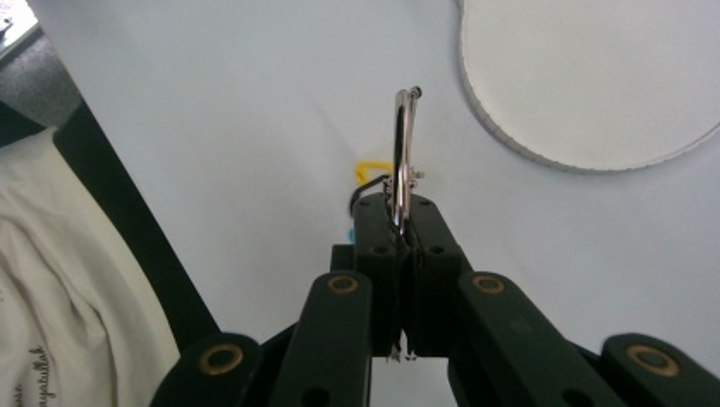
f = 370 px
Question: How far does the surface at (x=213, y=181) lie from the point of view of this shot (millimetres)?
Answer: 276 millimetres

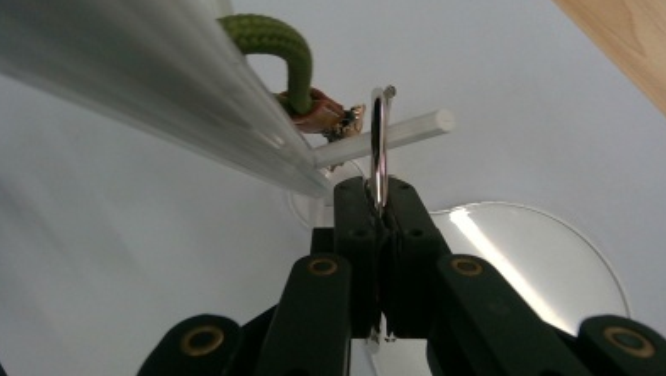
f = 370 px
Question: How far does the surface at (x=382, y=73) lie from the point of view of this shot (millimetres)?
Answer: 276 millimetres

